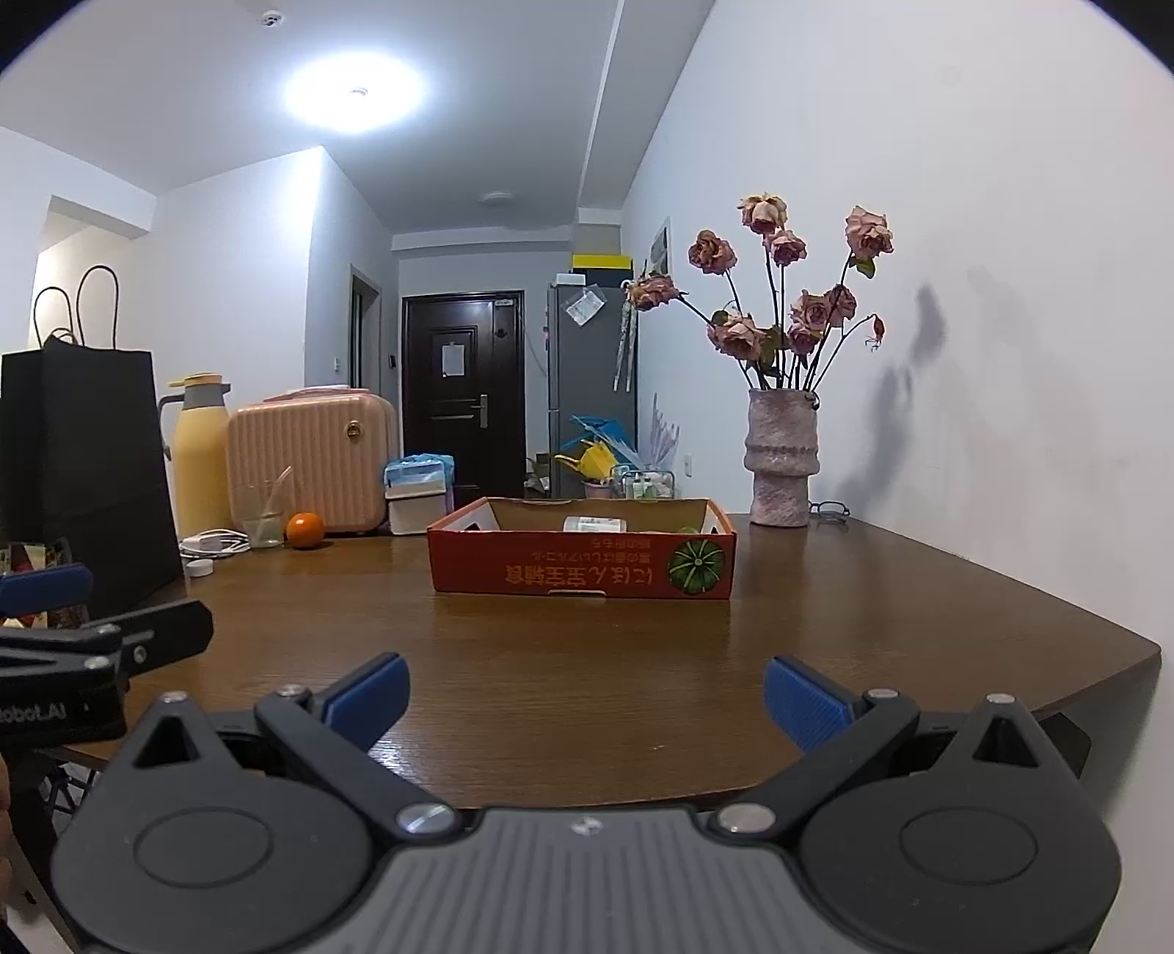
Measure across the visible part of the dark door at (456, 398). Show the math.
Actual size ≈ 116.4 cm
Edges: (402, 399), (524, 397)
Size in the image = √((524 − 402)² + (399 − 397)²) = 122 px
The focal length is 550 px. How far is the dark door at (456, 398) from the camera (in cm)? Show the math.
Depth = focal length × actual size ÷ size in the image = 550 × 116.4 ÷ 122 = 524.8 cm
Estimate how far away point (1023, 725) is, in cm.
6.6
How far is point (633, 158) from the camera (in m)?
2.778
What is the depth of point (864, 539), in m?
0.813
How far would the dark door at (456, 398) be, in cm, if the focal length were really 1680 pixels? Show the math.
Depth = focal length × actual size ÷ size in the image = 1680 × 116.4 ÷ 122 = 1602.9 cm
